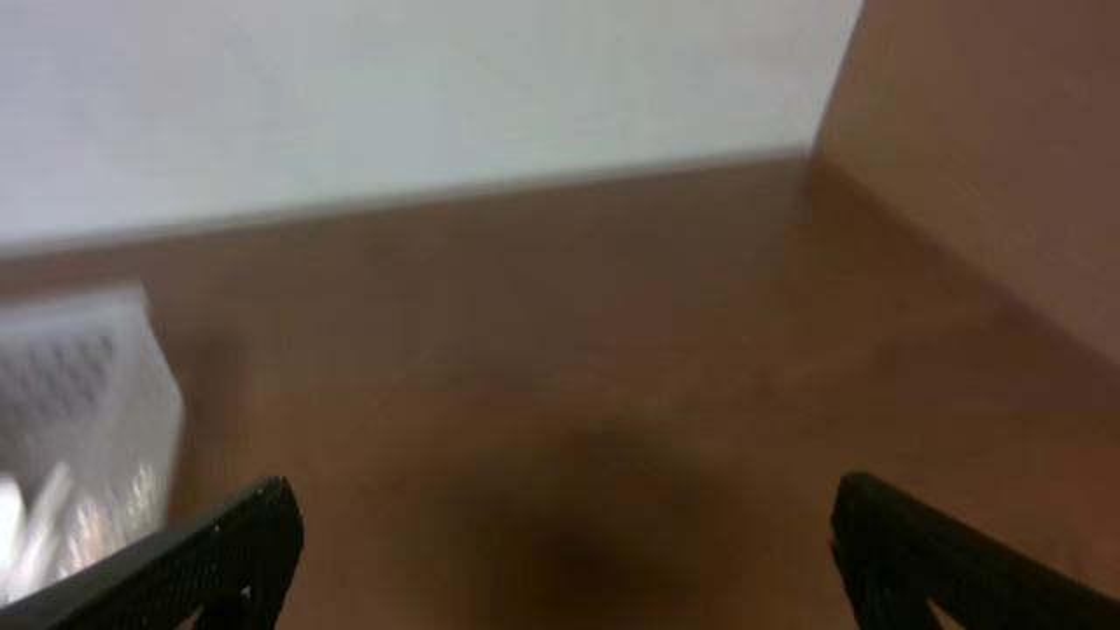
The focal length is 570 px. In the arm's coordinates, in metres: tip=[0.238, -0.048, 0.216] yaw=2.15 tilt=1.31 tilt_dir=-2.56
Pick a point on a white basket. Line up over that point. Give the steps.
White basket: pixel (67, 368)
Going straight down, the gripper lands: below the picture
Offset right in the picture ≈ -0.316 m
Offset up in the picture ≈ 0.201 m
Picture right, in the arm's axes = (cos(yaw), sin(yaw)) = (cos(2.15), sin(2.15)) = (-0.547, 0.837)
Picture up, in the arm's axes = (-sin(yaw), cos(yaw)) = (-0.837, -0.547)
Move = offset right × picture right + offset up × picture up = -0.316 × (-0.547, 0.837) + 0.201 × (-0.837, -0.547) = (0.005, -0.374) m
Goal = tip + move = (0.238, -0.048) + (0.005, -0.374) = (0.243, -0.422) m
Distance to move = √(0.005² + (-0.374)²) = 0.374 m
Lined up before moving (within 0.02 m)? 0.374 ≥ 0.02, so no
